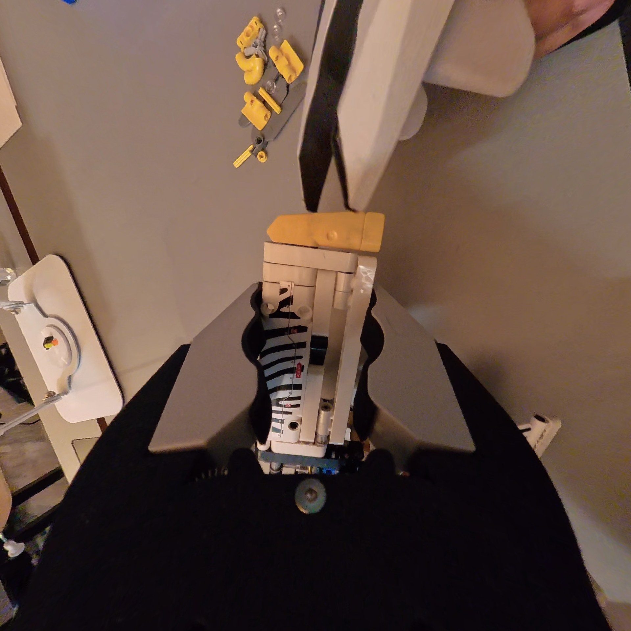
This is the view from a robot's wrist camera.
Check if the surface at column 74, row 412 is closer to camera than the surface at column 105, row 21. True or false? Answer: False
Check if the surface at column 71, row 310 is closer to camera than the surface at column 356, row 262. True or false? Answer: False
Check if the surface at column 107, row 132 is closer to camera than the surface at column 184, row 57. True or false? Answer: False
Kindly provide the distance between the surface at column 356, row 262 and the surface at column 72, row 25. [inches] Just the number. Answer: 15.6
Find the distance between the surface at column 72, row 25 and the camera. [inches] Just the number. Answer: 10.2
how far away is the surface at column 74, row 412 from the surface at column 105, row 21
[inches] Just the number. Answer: 18.8
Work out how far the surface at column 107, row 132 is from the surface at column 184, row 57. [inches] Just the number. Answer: 4.6
